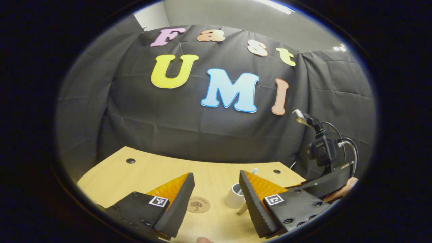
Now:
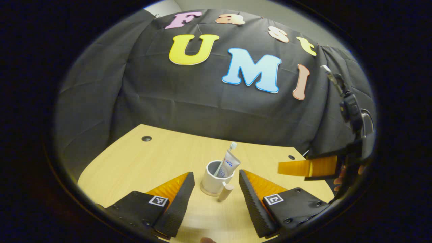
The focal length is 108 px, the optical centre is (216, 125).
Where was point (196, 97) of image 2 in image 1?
[176, 121]
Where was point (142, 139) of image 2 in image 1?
[126, 161]
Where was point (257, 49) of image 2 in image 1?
[235, 67]
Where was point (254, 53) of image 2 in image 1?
[232, 72]
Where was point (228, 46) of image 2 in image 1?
[207, 66]
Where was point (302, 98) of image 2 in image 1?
[282, 113]
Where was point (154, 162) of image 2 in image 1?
[138, 184]
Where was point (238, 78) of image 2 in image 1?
[216, 100]
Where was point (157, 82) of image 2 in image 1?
[139, 105]
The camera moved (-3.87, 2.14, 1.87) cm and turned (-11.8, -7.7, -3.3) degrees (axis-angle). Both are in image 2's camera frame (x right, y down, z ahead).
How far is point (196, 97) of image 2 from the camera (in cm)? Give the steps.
Same point in image 1: (176, 121)
Lens distortion: too large to triangulate
Depth ≈ 72.8 cm
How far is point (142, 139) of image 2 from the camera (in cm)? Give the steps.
Same point in image 1: (126, 161)
Lens distortion: too large to triangulate
Depth ≈ 54.3 cm
